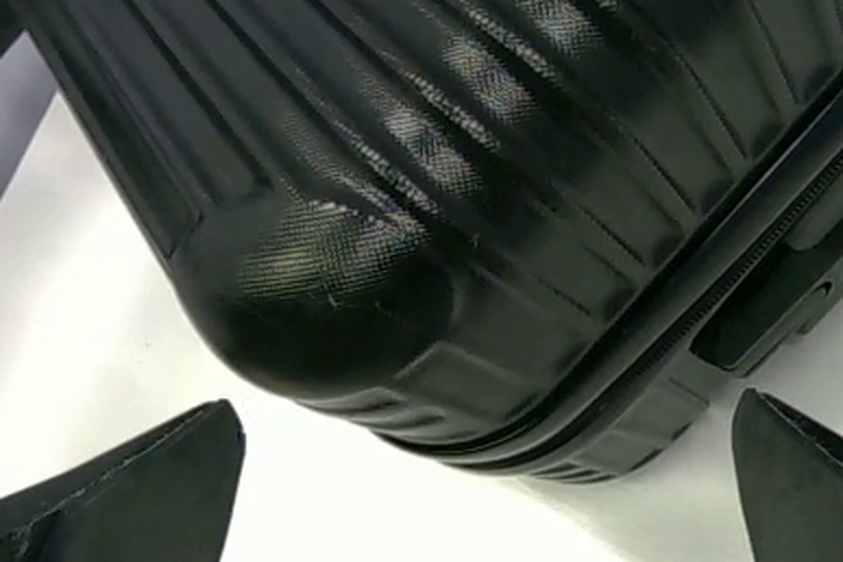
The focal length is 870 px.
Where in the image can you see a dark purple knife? I'd need a view that shows the dark purple knife, and this one doesn't.
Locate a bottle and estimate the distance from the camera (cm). This photo doesn't show any bottle.
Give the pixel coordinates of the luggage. (534,14)
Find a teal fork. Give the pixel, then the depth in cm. I don't see a teal fork.
